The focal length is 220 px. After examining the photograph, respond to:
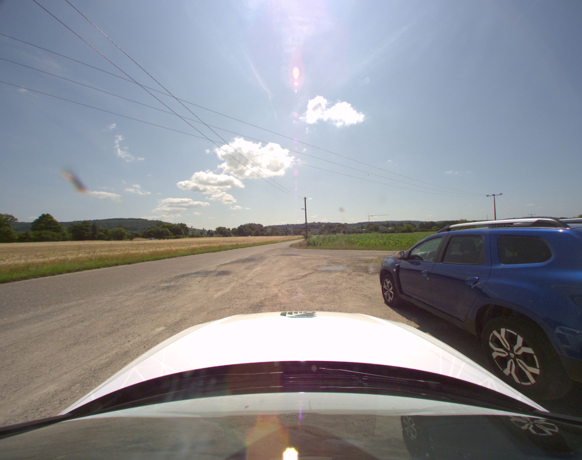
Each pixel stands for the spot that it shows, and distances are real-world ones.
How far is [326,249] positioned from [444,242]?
16304mm

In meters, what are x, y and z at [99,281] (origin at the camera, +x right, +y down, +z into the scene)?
(-6.57, 1.74, 7.32)

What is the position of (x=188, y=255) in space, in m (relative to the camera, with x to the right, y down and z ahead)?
(-7.92, 1.95, 16.23)

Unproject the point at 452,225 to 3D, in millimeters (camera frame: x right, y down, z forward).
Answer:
(2412, -54, 3334)

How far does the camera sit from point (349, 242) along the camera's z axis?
24.2 metres

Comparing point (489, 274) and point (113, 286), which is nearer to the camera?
point (489, 274)

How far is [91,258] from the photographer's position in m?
11.4

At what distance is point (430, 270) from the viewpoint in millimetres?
3366

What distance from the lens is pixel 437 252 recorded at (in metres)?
3.30

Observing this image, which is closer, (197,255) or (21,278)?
(21,278)

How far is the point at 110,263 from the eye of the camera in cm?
1072

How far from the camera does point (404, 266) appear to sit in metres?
4.12

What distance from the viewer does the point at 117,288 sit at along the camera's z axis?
6.39 meters

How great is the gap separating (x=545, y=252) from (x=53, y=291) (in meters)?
9.99

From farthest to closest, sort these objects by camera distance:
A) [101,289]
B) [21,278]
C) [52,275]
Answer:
[52,275] > [21,278] > [101,289]

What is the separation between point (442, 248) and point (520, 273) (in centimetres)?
112

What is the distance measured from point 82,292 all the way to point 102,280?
164 cm

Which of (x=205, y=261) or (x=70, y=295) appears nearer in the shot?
(x=70, y=295)

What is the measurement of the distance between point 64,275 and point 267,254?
1058 centimetres

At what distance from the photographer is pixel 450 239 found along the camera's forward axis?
323cm

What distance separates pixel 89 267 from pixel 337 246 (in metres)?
16.3

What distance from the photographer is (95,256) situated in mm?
11630

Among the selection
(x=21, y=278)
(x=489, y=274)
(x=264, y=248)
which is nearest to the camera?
(x=489, y=274)
